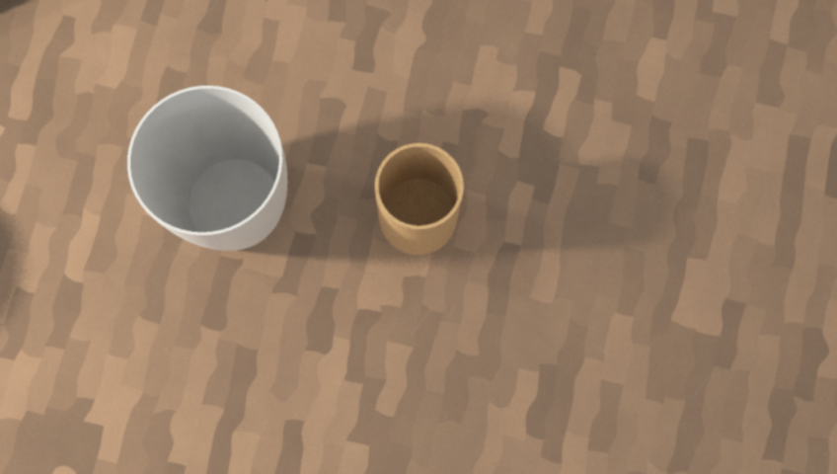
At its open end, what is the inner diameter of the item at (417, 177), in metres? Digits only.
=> 0.039
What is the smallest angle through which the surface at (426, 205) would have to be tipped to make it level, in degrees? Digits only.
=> 0
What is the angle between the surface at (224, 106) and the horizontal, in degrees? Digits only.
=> 87
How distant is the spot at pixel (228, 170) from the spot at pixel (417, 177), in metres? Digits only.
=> 0.102
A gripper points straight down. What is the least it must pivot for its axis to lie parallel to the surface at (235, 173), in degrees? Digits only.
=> 90
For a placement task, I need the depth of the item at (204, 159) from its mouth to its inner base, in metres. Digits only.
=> 0.088
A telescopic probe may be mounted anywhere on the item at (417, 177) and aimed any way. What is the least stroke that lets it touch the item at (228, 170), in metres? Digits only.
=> 0.043
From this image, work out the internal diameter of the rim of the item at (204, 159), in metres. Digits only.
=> 0.068
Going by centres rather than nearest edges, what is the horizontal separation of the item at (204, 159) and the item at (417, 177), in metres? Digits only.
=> 0.098
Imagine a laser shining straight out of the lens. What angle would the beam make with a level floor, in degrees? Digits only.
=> 79
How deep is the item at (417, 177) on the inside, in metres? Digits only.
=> 0.062
